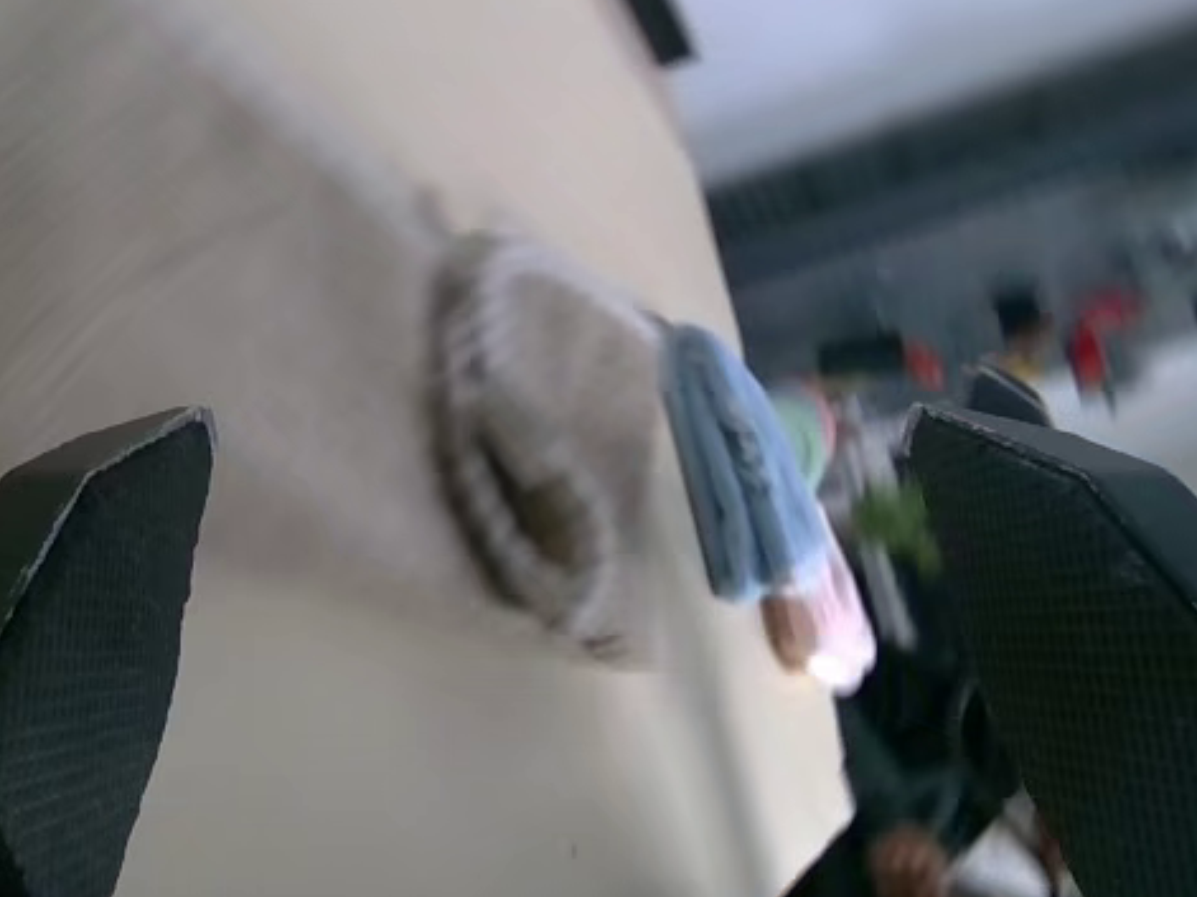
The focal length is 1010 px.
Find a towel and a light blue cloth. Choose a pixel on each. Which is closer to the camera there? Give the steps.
Towel: at (540, 357), depth ≈ 30.5 cm
Light blue cloth: at (761, 527), depth ≈ 55.9 cm
Depths: 30.5 < 55.9
Answer: towel
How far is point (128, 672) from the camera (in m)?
0.079
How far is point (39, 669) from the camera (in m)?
0.065
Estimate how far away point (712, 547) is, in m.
0.563
